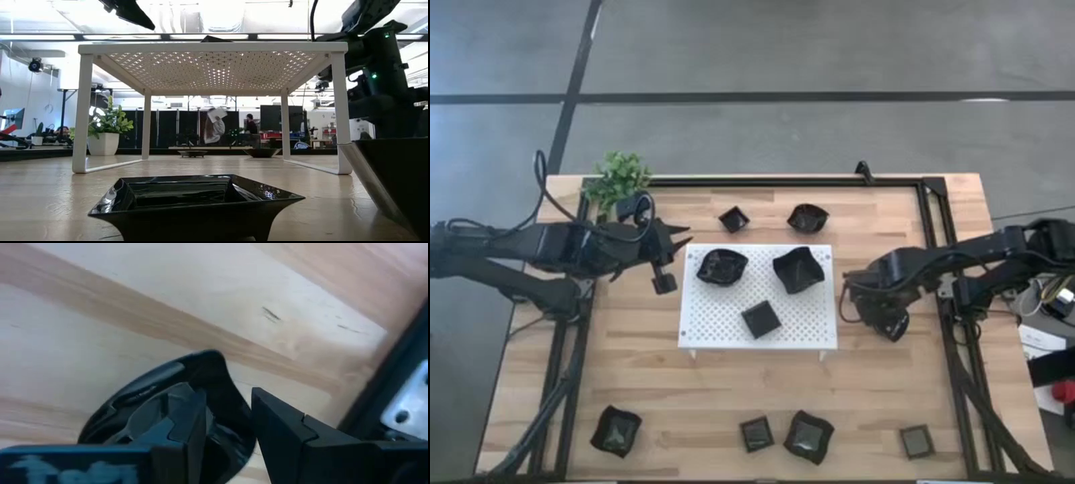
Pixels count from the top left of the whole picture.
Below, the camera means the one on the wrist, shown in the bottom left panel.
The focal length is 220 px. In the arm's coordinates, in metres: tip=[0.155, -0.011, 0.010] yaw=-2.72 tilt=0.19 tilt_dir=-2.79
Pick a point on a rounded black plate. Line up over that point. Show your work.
Rounded black plate: at (160, 410)
Spot straight below the gripper: (228, 387)
Error right in the image ≈ -0.037 m
Error up in the image ≈ -0.006 m
Image right, in the arm's axes = (cos(yaw), sin(yaw)) = (cos(-2.72), sin(-2.72)) = (-0.912, -0.409)
Image up, in the arm's axes = (-sin(yaw), cos(yaw)) = (0.409, -0.912)
Move = error right × image right + error up × image up = -0.037 × (-0.912, -0.409) + (-0.006) × (0.409, -0.912) = (0.031, 0.021) m
New position = tip + move = (0.155, -0.011) + (0.031, 0.021) = (0.186, 0.010) m
Distance to move = √(0.031² + 0.021²) = 0.037 m
Lined up before moving (within 0.02 m)? 0.037 ≥ 0.02, so no
